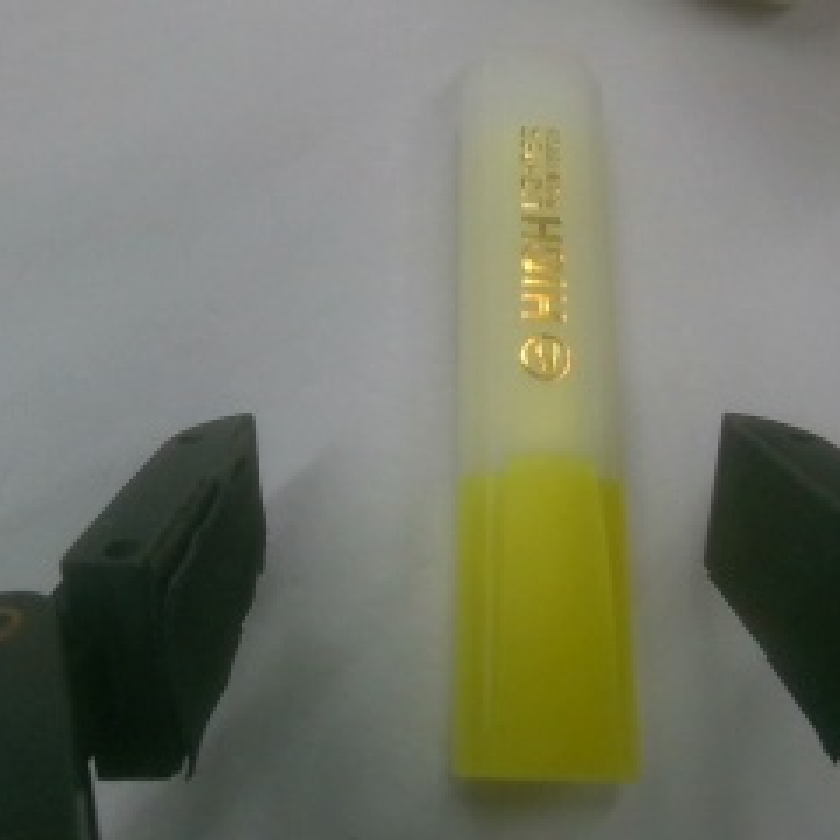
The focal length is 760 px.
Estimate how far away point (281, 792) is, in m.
0.106
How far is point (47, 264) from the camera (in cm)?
13.2
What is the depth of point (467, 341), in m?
0.119
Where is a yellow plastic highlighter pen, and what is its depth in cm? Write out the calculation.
Pixel: (544, 435)
Opposite edges: (460, 421), (617, 421)
Span in the image = 617 − 460 = 157 px
Physical span ≈ 2.5 cm
Distance = focal length × physical span ÷ span in the image = 760 × 2.5 ÷ 157 = 12.1 cm
